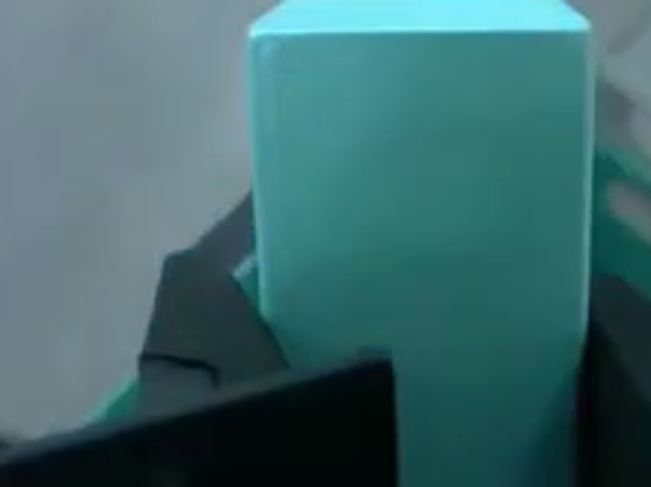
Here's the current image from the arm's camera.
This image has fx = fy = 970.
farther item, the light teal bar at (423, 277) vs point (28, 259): point (28, 259)
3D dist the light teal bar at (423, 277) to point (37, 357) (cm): 133.6
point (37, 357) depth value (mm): 1355
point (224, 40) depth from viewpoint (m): 1.466
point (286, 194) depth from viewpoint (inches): 3.2
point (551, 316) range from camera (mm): 84
